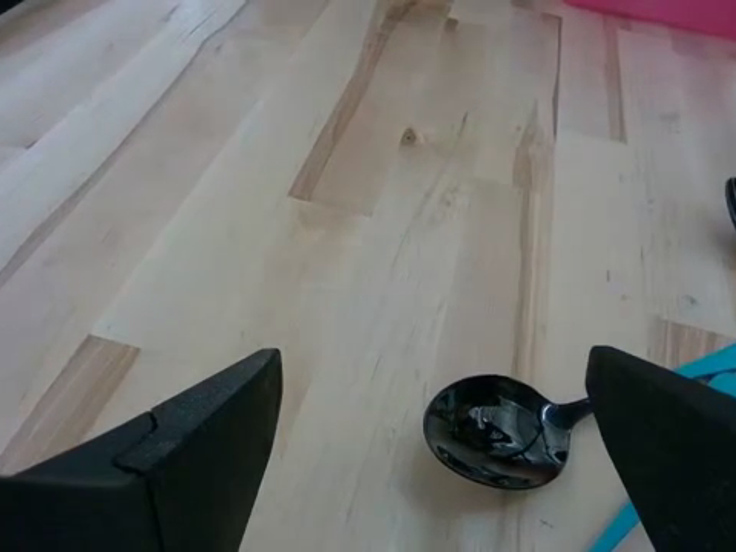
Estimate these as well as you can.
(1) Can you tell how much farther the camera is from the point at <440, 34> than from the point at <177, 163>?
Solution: ~101 mm
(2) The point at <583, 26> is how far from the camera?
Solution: ~381 mm
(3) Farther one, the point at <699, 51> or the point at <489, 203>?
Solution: The point at <699, 51>
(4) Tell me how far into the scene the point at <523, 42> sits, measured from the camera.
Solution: ~359 mm
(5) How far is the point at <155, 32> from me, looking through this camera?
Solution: ~328 mm
